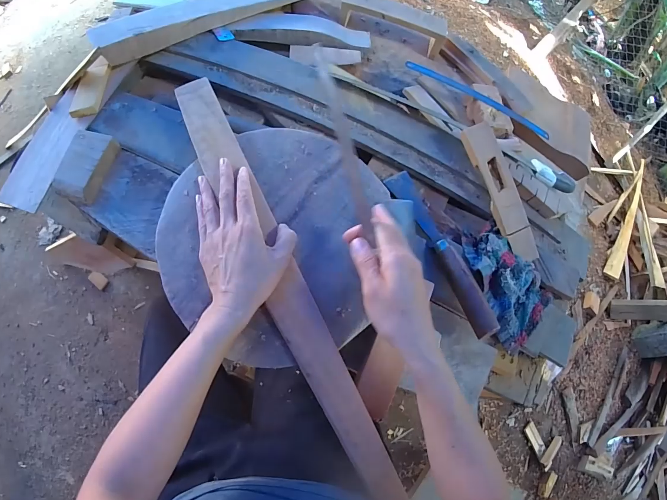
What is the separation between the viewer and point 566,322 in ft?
1.681

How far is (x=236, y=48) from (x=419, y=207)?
39.2 centimetres

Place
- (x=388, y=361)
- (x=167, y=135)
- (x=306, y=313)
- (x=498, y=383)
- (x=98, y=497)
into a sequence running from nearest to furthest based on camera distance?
(x=98, y=497)
(x=306, y=313)
(x=388, y=361)
(x=167, y=135)
(x=498, y=383)

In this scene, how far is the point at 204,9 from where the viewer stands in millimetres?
505

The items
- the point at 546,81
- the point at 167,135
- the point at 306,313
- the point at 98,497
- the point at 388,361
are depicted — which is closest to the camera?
the point at 98,497

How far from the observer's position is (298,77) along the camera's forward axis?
52.9cm

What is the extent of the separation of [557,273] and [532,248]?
7.4 cm

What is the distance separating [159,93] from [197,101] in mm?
163

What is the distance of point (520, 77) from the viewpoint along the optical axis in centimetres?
63.9

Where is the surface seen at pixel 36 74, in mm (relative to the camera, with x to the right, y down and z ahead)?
(-1394, -904, 1158)

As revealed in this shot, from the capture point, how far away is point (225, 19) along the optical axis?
52.7 cm

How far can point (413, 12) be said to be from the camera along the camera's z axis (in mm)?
595

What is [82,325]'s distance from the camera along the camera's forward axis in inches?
37.18

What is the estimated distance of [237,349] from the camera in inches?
14.77

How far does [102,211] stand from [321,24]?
0.512 meters

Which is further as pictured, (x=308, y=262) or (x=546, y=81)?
(x=546, y=81)

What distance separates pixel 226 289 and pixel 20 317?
1.135 meters

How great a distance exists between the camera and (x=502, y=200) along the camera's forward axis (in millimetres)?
494

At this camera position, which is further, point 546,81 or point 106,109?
point 546,81

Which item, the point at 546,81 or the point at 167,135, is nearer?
the point at 167,135

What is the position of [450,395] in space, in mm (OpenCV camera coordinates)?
(113, 132, 306)

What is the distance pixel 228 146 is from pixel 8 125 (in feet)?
5.191

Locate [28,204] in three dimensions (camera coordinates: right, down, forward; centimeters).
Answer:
(-43.6, -7.5, 38.4)
